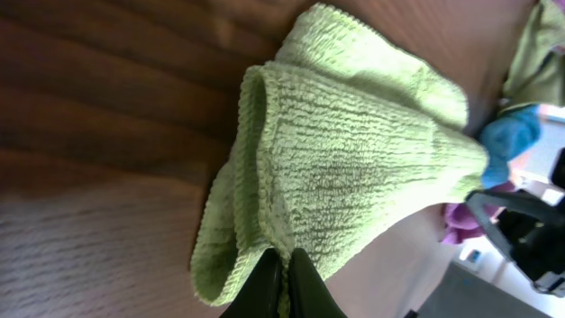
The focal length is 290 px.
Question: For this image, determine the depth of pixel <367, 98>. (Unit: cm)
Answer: ~13.6 centimeters

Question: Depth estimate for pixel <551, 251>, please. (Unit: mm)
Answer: ~270 millimeters

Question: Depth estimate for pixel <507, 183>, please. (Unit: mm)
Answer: ~483 millimeters

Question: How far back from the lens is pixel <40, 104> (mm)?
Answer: ~67 millimeters

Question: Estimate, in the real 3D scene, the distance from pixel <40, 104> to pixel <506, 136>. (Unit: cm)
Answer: ~59.9 centimeters

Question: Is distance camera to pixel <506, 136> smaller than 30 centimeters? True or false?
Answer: False

